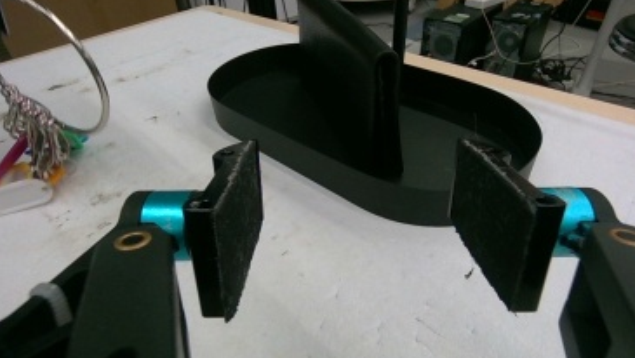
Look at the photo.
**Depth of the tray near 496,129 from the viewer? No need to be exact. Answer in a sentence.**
In this image, the depth of the tray near 496,129 is roughly 31 centimeters.

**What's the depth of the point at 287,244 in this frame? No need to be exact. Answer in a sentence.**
The distance from the camera to the point at 287,244 is 23 centimeters.

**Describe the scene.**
A gripper with two black padded jaws and shiny blue fittings is held open over a white tabletop. In front of it is a black tray with a flat black object standing upright in it. A metal ring and colourful items lie to the left, and electronic equipment and cables are in the background.

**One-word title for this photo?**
Gripper

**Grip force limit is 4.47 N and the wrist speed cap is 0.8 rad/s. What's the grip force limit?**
The grip force limit is 4.47 N.

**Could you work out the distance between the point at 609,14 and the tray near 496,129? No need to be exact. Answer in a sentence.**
The straight-line distance between the point at 609,14 and the tray near 496,129 is 149 centimeters.

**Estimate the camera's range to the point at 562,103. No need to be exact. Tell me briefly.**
The scene depth at the point at 562,103 is 37 centimeters.

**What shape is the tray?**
Elongated oval with rounded ends

